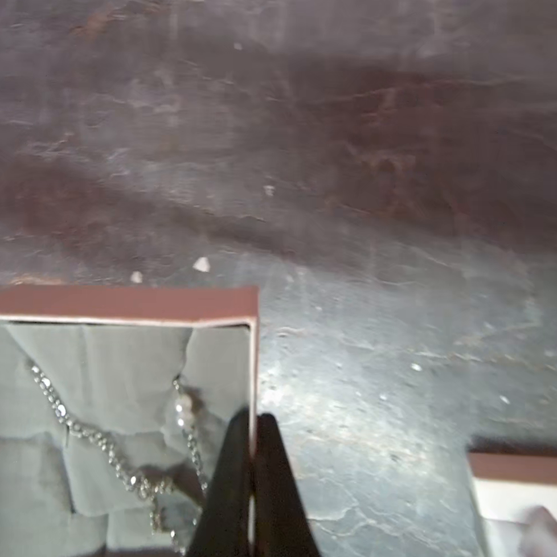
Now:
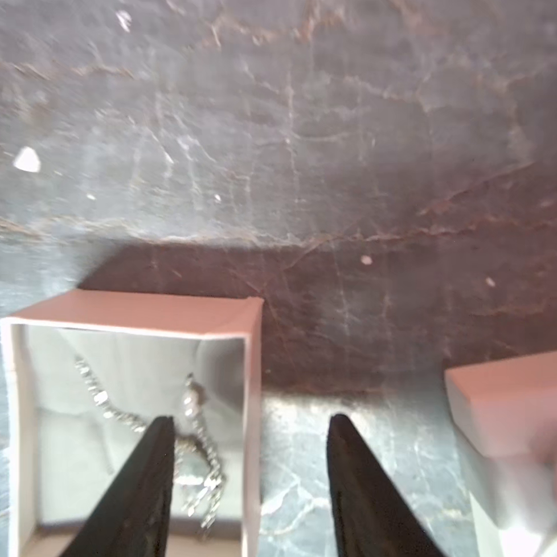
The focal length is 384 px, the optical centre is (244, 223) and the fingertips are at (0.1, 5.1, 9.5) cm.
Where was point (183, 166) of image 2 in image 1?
[298, 285]
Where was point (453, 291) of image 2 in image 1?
[476, 400]
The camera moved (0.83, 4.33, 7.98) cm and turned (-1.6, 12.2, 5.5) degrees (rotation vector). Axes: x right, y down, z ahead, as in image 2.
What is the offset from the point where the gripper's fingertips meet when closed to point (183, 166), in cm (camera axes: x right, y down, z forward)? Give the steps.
Same point in image 1: (298, 285)
Lens distortion: small, but non-square pixels can throw off triangulation
Depth: about 13.4 cm
Right of the camera: about -2.2 cm
Down from the camera: about -1.8 cm
From the fingertips = (right, down, depth) - fingertips = (-2.2, -1.8, 13.4) - (0.1, 5.1, 9.5) = (-2.3, -6.9, 3.9) cm
Between the fingers? no
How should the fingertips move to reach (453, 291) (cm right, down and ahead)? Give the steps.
Same point in image 1: (476, 400)
Lens distortion: small
Corrected for the turn = (476, 400) rotated by (1.6, -12.2, -5.5) degrees = (387, 354)
Parallax in x = 387 - 453 = -66 px
Pixels from centre = 387 - 244 = 143 px
Depth = (focal length * move right - pixels from centre * move ahead) / parallax = (384 * 0.83 - 143 * 7.98) / (-66) = (318.72 - 1141.14) / (-66) = -822.42 / (-66) = 12.5 cm
Right of the camera = (x - centre x) * depth / focal length = (453 - 244) * 12.5 / 384 = 6.8 cm
Down from the camera = (y - centre y) * depth / focal length = (291 - 223) * 12.5 / 384 = 2.2 cm
From the fingertips = (right, down, depth) - fingertips = (6.8, 2.2, 12.5) - (0.1, 5.1, 9.5) = (6.7, -2.9, 3.0) cm
Between the fingers? no
